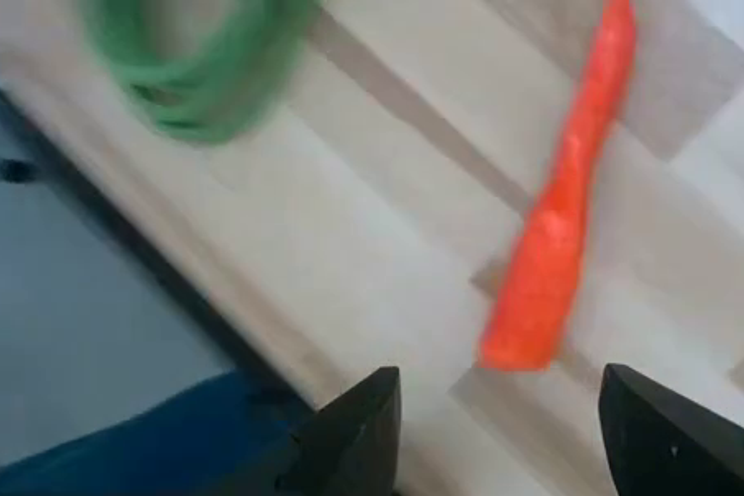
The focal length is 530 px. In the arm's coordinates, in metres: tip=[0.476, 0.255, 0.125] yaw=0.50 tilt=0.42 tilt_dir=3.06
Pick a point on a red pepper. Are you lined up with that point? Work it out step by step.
Red pepper: pixel (557, 230)
Going straight down, the gripper lands at: (579, 307)
Offset right in the image ≈ -0.006 m
Offset up in the image ≈ 0.032 m
Image right, in the arm's axes = (cos(yaw), sin(yaw)) = (cos(0.50), sin(0.50)) = (0.878, 0.479)
Image up, in the arm's axes = (-sin(yaw), cos(yaw)) = (-0.479, 0.878)
Move = offset right * image right + offset up * image up = -0.006 * (0.878, 0.479) + 0.032 * (-0.479, 0.878) = (-0.021, 0.025) m
Goal = tip + move = (0.476, 0.255) + (-0.021, 0.025) = (0.455, 0.280) m
Length of the move = sqrt((-0.021)^2 + 0.025^2) = 0.033 m
Lined up (within 0.02 m)? 0.033 >= 0.02, so no
